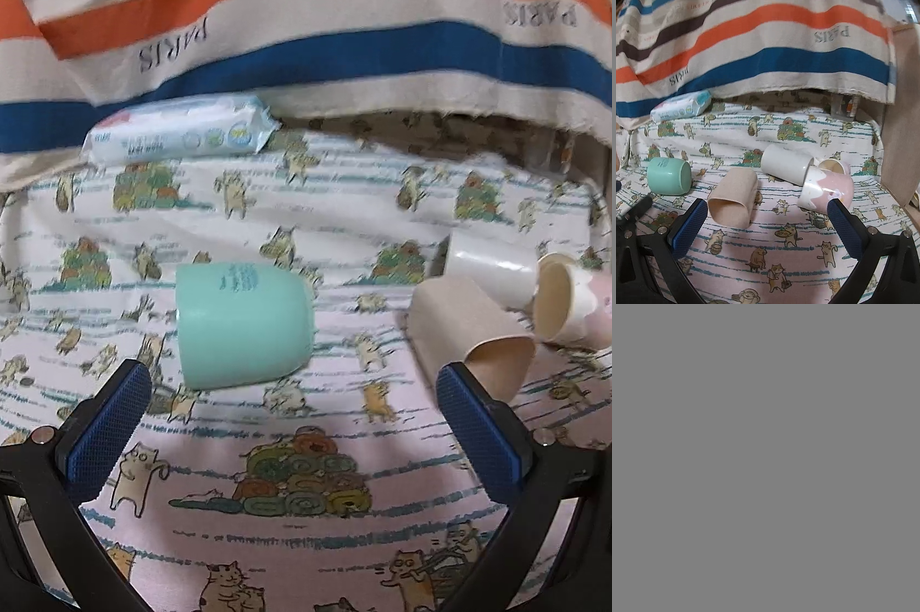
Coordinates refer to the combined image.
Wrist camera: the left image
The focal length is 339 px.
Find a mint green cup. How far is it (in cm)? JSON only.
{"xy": [242, 324], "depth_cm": 20.4}
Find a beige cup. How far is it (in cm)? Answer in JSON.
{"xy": [472, 335], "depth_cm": 19.3}
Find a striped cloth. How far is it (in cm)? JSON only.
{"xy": [272, 8], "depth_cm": 32.0}
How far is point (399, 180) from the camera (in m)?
0.360
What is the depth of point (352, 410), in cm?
21.7
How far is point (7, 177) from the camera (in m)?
0.288
